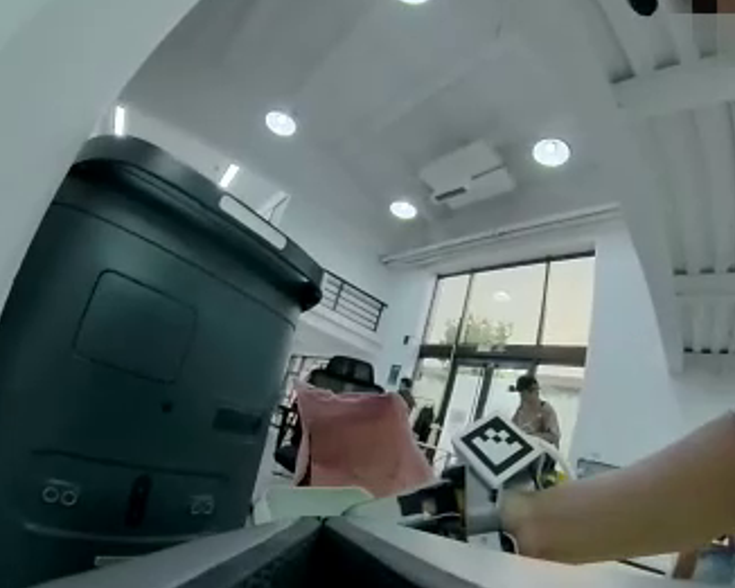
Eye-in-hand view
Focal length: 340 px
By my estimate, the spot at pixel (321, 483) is 40.0 in from the camera.
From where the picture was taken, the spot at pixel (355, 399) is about 39.4 in away.
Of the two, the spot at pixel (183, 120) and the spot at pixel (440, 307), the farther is the spot at pixel (440, 307).
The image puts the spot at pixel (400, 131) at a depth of 199.9 in.
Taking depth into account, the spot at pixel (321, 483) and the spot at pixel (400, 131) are 202.3 in apart.
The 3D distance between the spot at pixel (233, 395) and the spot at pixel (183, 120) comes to 254.0 in.
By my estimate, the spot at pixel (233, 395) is 20.6 in from the camera.
